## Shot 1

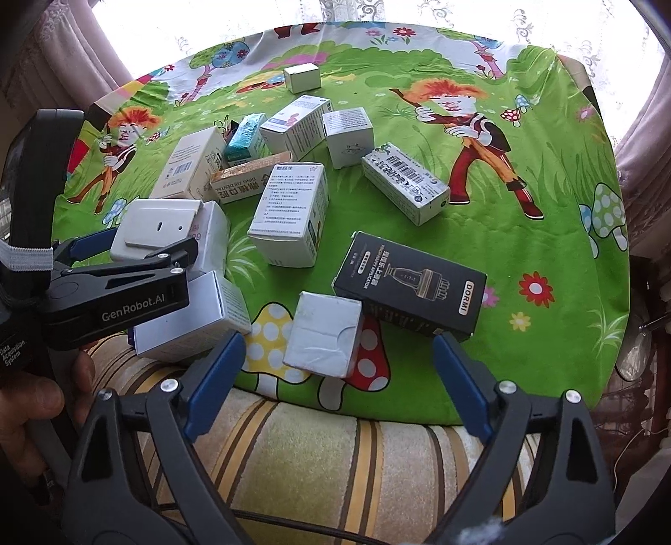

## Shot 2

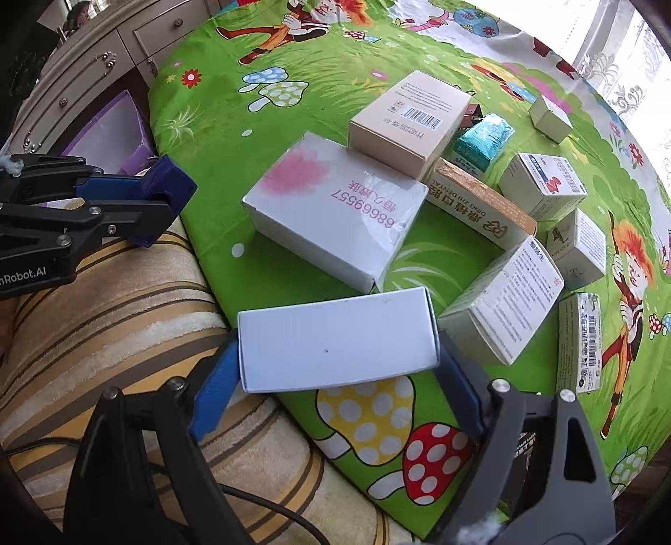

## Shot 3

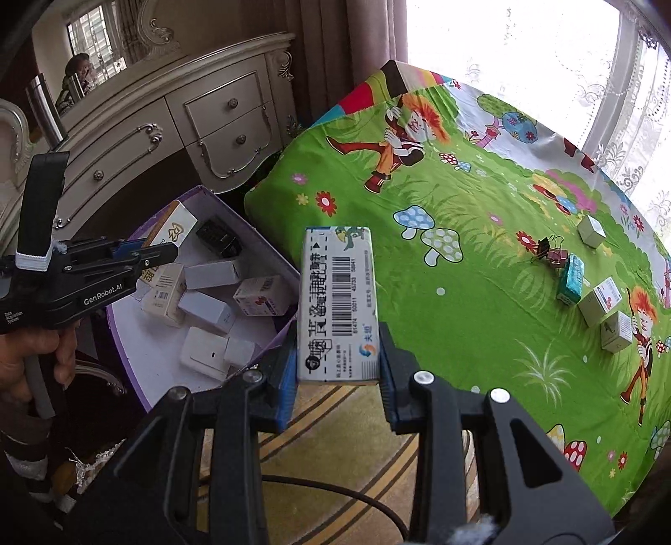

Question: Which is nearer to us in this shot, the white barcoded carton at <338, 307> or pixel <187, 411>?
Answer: It looks like pixel <187, 411> is nearer.

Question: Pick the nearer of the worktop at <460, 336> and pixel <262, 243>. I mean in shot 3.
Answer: The nearer one is the worktop at <460, 336>.

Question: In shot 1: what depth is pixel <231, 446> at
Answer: Looks like 10.5 centimeters.

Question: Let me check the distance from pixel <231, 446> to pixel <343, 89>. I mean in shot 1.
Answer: That's roughly 40.8 centimeters.

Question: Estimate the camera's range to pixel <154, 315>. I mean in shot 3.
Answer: Approximately 32.8 centimeters.

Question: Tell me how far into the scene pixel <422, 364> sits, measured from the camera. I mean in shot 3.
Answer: Looks like 22.0 centimeters.

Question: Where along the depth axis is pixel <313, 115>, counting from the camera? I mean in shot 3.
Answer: Maybe 67.8 centimeters.

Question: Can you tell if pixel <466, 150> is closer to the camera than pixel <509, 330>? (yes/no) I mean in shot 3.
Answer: No

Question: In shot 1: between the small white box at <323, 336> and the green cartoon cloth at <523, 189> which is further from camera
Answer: Probably the green cartoon cloth.

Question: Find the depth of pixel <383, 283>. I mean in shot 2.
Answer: Maybe 15.3 centimeters.

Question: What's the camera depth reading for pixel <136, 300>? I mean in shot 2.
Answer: Its depth is about 10.6 centimeters.

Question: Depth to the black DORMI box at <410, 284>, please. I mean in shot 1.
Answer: Estimated at 13.5 centimeters.

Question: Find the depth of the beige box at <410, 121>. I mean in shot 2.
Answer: Approximately 13.4 centimeters.

